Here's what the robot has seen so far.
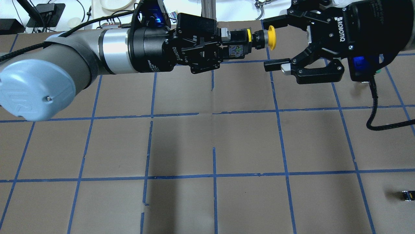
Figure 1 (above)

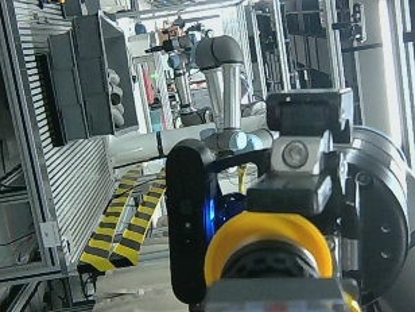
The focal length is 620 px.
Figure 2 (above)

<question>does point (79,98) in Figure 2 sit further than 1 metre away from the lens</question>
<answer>Yep</answer>
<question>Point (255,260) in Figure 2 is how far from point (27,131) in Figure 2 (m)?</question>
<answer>My estimate is 1.83 metres.</answer>
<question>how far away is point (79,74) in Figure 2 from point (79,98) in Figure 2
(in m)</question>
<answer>Looks like 0.08 metres.</answer>
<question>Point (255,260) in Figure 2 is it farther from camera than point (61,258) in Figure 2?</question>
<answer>Nope</answer>
